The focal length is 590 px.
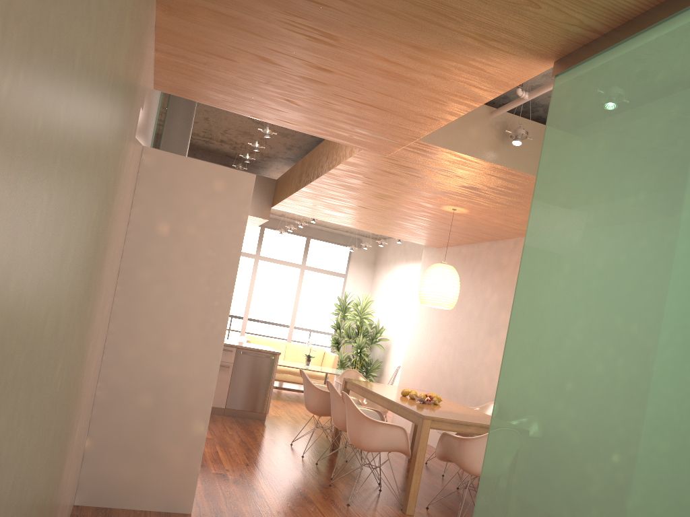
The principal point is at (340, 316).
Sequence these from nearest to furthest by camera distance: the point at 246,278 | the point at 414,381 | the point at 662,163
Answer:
the point at 662,163 → the point at 414,381 → the point at 246,278

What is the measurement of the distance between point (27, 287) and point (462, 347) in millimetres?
7114

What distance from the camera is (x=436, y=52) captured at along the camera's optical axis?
8.22 ft

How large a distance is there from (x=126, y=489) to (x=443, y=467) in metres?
4.02

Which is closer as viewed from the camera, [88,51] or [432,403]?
[88,51]

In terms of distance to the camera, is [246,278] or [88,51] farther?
[246,278]

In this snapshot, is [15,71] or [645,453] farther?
[645,453]

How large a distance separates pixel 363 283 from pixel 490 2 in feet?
37.1

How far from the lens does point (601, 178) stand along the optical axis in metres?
2.03

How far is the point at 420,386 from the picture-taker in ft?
28.5

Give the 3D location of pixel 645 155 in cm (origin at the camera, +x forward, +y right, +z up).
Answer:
(186, 95, 50)

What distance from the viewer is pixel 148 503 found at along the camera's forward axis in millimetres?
3819

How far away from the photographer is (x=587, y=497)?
1.83m

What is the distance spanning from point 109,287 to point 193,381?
3.28 ft

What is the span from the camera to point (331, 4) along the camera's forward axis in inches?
89.9

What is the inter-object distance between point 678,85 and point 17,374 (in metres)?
1.92

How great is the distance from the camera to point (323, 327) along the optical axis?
13.1 metres

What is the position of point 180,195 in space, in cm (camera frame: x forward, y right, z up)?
(379, -102, 77)

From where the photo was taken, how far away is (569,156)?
221 cm

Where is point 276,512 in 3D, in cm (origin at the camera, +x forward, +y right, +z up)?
(425, -46, -140)

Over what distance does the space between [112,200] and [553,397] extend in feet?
5.82

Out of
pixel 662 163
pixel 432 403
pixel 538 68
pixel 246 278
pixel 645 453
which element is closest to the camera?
pixel 645 453

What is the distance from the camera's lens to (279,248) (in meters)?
12.7
